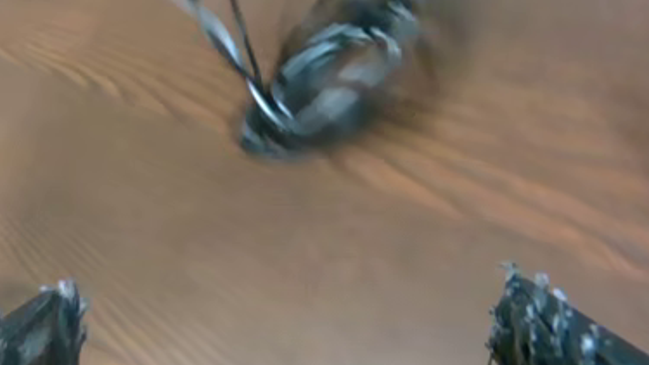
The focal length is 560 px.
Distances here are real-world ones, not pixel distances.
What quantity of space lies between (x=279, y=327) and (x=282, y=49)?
22.0cm

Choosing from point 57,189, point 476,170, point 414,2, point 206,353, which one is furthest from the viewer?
point 57,189

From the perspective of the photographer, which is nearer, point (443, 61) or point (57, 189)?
point (443, 61)

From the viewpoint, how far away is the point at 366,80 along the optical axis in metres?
0.392

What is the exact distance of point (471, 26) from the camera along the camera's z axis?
1.259 feet

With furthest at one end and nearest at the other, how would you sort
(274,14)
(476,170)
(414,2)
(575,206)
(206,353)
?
1. (274,14)
2. (414,2)
3. (206,353)
4. (476,170)
5. (575,206)

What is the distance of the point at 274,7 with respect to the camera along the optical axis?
0.477 meters

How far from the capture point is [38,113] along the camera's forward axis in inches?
22.68

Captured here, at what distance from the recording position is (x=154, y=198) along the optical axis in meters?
0.451

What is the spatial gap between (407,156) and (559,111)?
9.2cm

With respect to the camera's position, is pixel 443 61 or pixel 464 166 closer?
pixel 464 166

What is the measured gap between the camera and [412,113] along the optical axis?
378 millimetres

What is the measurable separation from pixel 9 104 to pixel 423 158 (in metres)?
0.497

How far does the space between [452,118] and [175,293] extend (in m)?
0.228

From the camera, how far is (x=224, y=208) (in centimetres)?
41.6

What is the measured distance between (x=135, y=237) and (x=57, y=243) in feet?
0.304

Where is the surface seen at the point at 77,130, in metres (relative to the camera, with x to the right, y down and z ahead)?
(-0.245, -0.051, 0.533)

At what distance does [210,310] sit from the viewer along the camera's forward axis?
38.7 cm

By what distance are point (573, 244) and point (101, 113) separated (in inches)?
16.61

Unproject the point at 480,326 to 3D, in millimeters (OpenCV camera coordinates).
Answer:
(81, 75, 312)

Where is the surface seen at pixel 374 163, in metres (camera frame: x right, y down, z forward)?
(0.032, -0.013, 0.376)

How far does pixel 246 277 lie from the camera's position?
15.14 inches

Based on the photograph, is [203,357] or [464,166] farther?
[203,357]
